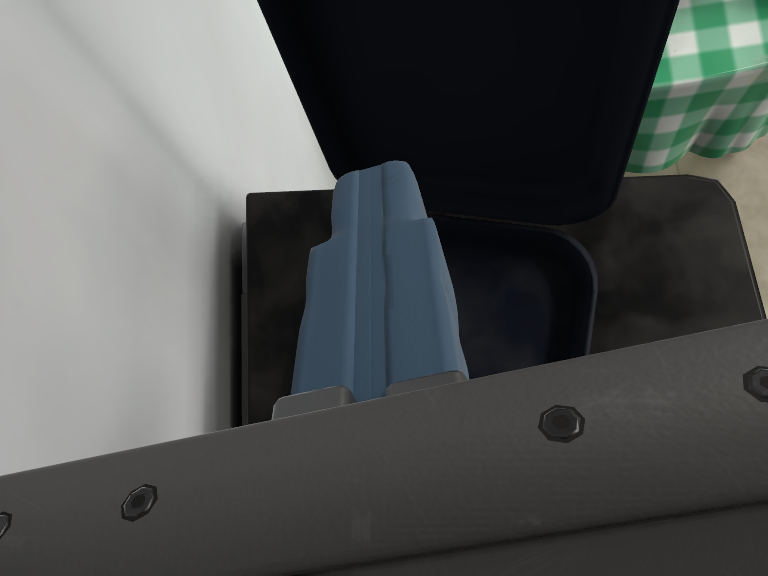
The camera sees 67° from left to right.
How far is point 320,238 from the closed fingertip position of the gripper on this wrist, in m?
0.279

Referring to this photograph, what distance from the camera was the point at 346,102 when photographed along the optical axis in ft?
1.073

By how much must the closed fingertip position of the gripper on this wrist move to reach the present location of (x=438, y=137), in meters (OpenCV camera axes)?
(0.032, -0.064, 0.184)

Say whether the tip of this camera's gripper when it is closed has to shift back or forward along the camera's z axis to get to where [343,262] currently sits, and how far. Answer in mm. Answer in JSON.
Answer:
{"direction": "back", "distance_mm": 36}

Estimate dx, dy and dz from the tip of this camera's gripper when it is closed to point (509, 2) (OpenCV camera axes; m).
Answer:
(0.053, -0.097, 0.092)

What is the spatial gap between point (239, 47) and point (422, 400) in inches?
22.14

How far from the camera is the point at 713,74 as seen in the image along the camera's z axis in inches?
23.56

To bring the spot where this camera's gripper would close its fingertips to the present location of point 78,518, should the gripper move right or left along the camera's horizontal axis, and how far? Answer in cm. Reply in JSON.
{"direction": "left", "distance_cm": 3.7}

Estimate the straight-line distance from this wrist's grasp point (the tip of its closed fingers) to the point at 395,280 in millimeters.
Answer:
50

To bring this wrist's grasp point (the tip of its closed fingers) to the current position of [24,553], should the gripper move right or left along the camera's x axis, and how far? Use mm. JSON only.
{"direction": "left", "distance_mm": 42}

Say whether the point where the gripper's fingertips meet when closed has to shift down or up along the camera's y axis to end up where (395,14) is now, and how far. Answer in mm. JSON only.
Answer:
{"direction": "up", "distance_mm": 101}

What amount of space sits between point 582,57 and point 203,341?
30.3 centimetres

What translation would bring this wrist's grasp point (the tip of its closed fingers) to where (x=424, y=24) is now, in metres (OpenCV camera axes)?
(0.019, -0.097, 0.113)

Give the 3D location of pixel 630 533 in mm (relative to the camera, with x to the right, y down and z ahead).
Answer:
(22, 22, 52)

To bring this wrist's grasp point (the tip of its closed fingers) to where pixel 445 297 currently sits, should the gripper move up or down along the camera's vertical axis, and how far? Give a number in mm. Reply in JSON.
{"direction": "down", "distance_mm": 25}

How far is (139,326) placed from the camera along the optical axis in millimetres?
345

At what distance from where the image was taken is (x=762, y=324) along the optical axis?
6.4 centimetres

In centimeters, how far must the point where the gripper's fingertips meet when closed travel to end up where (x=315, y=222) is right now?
28.5

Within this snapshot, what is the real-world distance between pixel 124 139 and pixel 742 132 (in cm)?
68.7

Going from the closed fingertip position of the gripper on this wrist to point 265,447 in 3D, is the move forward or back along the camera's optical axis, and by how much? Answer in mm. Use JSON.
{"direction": "back", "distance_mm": 82}
